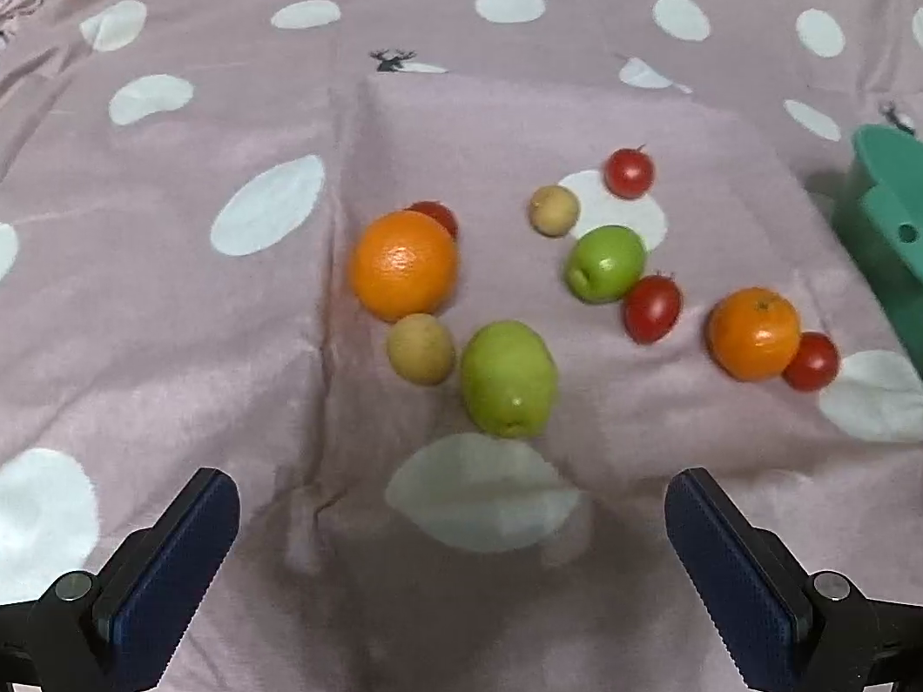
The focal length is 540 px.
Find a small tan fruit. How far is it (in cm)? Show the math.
Pixel: (421, 348)
Edge pixels: (409, 315), (433, 387)
Size in pixels = sqrt((433 - 409)**2 + (387 - 315)**2) = 76 px
Real size ~ 3.0 cm
Distance = focal length * real size / size in pixels = 540 * 3.0 / 76 = 21.3 cm
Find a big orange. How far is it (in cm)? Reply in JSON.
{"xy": [404, 265], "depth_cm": 20.9}
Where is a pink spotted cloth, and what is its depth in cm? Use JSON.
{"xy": [128, 282], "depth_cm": 23.0}
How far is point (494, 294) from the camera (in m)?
0.250
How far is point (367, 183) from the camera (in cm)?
26.2
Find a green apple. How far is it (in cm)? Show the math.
Pixel: (604, 263)
Edge pixels: (577, 240), (632, 288)
Size in pixels = sqrt((632 - 577)**2 + (288 - 240)**2) = 73 px
Real size ~ 3.3 cm
Distance = focal length * real size / size in pixels = 540 * 3.3 / 73 = 24.4 cm
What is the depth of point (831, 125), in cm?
42.9
